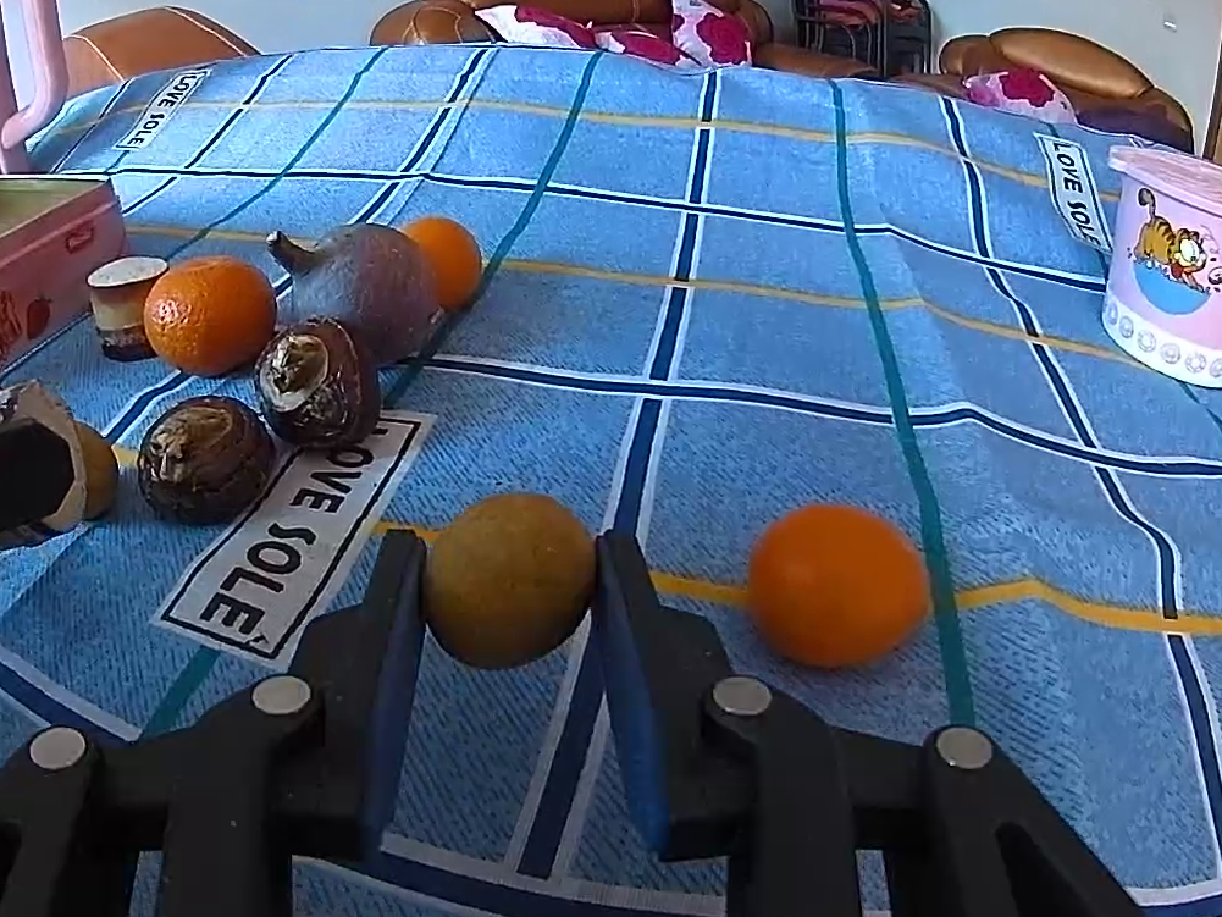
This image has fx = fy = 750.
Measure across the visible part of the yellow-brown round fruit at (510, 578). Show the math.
Real size ~ 2.7 cm
Endpoints: (510, 493), (510, 668)
Size in the image = 668 - 493 = 175 px
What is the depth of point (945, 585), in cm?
14.5
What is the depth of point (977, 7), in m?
3.078
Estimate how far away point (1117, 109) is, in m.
2.326
